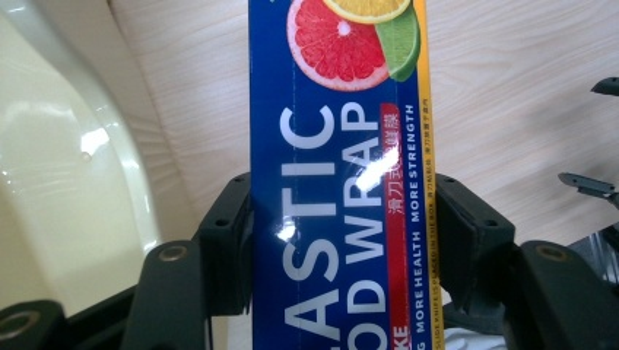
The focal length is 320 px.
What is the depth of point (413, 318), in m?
0.08
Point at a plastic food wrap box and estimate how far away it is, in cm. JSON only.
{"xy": [339, 181], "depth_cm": 8.6}
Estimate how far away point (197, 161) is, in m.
0.30
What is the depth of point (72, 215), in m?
0.28
